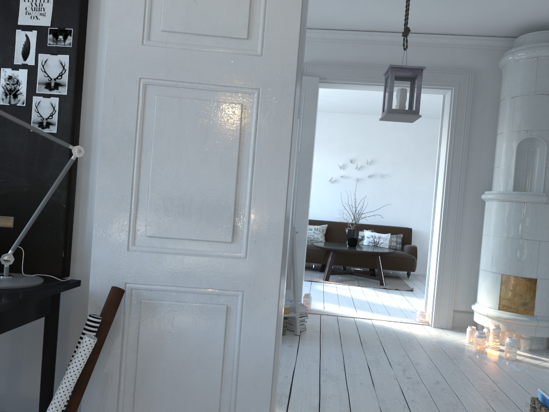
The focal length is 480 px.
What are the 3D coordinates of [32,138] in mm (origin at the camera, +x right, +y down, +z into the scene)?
(-914, -288, 1800)

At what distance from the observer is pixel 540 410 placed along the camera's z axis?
7.14 ft

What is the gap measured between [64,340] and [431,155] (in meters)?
7.74

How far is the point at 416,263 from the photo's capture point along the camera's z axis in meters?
7.71

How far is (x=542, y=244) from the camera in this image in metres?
3.96

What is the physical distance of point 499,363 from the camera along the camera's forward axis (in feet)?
11.9

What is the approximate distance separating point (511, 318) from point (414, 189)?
4.77 m

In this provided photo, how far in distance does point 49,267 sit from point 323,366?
206cm

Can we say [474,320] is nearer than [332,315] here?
Yes

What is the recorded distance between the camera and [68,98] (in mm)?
1784

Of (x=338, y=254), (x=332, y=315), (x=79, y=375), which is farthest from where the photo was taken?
(x=338, y=254)

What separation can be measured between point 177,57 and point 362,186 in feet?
23.8

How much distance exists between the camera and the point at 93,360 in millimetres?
1563

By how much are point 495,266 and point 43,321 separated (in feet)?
12.0

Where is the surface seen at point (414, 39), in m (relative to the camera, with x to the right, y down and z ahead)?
(1.35, -1.68, 4.58)

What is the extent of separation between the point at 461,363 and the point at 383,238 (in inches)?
181

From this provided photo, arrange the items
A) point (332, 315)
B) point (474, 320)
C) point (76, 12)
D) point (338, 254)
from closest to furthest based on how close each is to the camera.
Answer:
point (76, 12) → point (474, 320) → point (332, 315) → point (338, 254)

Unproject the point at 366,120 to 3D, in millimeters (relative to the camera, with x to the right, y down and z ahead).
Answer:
(1668, -1700, 8622)

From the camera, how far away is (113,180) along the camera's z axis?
65.2 inches

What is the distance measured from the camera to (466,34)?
4.49 m

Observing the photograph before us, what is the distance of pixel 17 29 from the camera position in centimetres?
180

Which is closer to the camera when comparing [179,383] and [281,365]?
[179,383]

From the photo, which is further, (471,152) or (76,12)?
(471,152)
